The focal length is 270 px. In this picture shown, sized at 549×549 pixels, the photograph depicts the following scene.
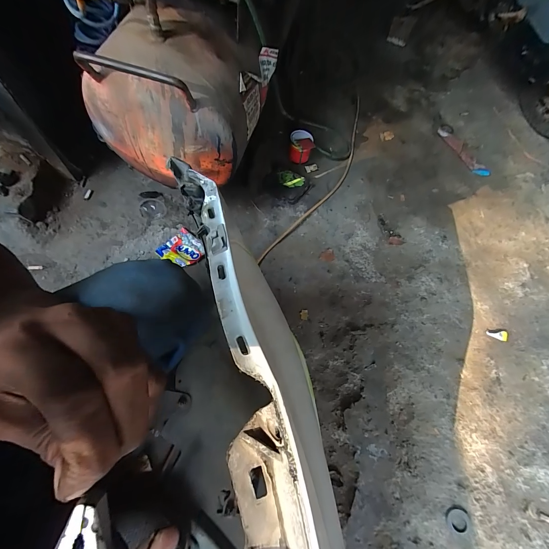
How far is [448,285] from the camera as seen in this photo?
29.56 inches

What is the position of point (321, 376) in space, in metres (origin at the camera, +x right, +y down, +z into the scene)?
(0.112, 0.242, 0.639)

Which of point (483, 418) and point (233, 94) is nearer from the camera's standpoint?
point (233, 94)

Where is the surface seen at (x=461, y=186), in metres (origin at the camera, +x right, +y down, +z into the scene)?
(0.634, -0.300, 0.910)

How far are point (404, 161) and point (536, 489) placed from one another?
91.7 cm

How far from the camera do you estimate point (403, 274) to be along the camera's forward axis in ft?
2.486

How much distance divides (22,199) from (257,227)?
0.578 metres

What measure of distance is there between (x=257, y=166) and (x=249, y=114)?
0.217m

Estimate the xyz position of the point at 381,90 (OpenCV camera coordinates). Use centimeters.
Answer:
(41.5, -71.6, 104.3)

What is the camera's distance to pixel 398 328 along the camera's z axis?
674 millimetres

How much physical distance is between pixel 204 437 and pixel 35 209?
68.3 centimetres

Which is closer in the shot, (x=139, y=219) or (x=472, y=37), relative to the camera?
(x=139, y=219)

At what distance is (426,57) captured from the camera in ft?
4.197

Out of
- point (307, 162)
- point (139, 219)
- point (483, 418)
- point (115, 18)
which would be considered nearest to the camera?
point (115, 18)

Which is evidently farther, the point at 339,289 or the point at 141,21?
the point at 339,289

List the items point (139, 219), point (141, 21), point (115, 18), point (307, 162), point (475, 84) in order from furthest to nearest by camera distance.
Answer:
point (475, 84) > point (307, 162) > point (139, 219) > point (115, 18) > point (141, 21)

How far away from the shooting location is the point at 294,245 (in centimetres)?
79.0

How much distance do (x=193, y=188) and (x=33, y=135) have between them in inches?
26.34

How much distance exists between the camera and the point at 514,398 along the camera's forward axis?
2.053 feet

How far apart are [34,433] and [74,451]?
0.047m

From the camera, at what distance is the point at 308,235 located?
31.61 inches

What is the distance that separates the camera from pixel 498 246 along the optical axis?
81.6cm

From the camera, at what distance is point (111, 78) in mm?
413
